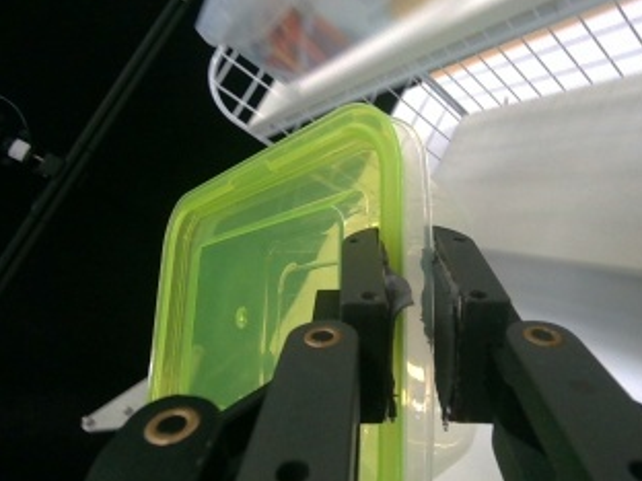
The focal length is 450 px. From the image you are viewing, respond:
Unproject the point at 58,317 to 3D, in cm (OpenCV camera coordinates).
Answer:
(-60.1, 17.8, 109.3)

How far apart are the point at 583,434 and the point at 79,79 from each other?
1.225 meters

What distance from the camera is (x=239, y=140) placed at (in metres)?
1.218

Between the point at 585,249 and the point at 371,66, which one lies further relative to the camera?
the point at 585,249

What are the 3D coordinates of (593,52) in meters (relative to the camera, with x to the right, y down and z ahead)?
(0.232, -0.161, 0.357)

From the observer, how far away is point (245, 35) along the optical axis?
23.7 cm

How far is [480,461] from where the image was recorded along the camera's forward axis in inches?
11.05

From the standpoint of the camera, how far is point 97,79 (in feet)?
3.526

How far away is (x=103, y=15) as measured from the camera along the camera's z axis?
1061 millimetres

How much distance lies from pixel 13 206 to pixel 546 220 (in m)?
1.111

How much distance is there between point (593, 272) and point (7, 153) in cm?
115.6

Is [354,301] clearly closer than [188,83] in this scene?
Yes

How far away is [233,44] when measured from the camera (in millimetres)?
256

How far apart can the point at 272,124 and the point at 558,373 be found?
31.0cm

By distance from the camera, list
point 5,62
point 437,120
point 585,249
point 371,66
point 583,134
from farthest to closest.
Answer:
point 5,62, point 437,120, point 583,134, point 585,249, point 371,66

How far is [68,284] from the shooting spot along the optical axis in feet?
3.590

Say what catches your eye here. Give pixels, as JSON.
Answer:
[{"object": "green-lidded container", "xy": [270, 272]}]

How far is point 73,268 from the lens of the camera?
109.5cm
